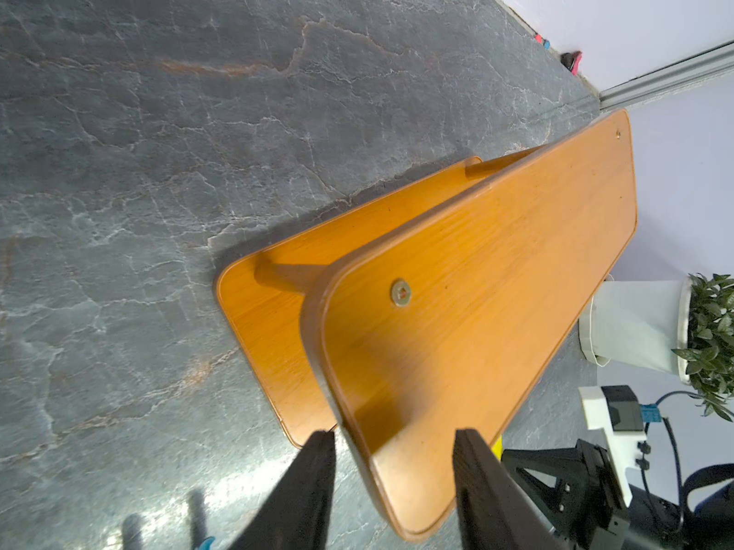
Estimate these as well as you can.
What is the direct line distance between the spot at pixel (700, 315) and the spot at pixel (606, 239)? [cm] Answer in JSON.

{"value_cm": 37.0}

Find how much deeper the spot at pixel (314, 90) is than the spot at pixel (353, 338) in this image. [cm] Answer in JSON.

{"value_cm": 14.4}

Is the separation between the spot at pixel (246, 335) and the camera under 30 centimetres? Answer in JSON.

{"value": true}

